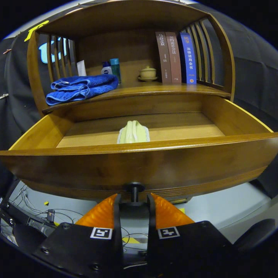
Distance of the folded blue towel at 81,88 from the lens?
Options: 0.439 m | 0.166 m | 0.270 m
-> 0.270 m
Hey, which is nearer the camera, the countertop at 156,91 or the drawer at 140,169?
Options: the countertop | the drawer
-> the drawer
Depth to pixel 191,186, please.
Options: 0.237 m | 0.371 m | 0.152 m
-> 0.152 m
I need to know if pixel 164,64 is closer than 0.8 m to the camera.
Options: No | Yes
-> Yes
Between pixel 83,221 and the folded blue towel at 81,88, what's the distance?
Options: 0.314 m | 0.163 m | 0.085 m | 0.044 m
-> 0.314 m
